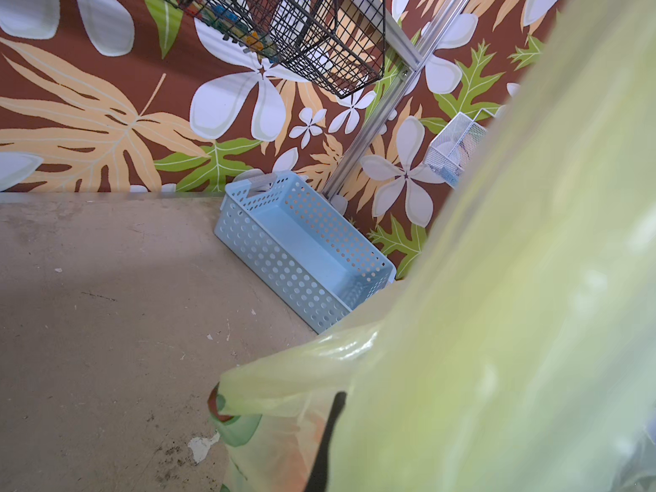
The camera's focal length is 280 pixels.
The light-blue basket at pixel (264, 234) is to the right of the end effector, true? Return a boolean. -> false
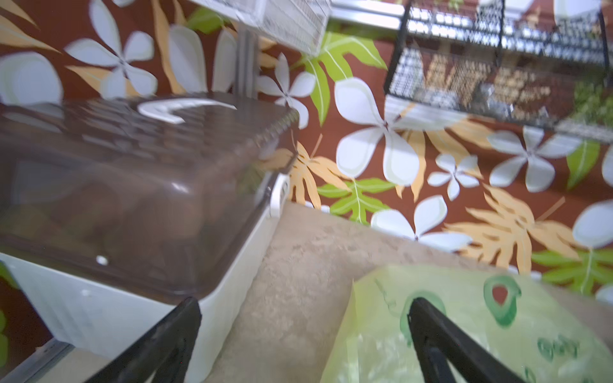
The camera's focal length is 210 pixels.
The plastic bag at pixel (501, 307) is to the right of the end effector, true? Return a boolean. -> true
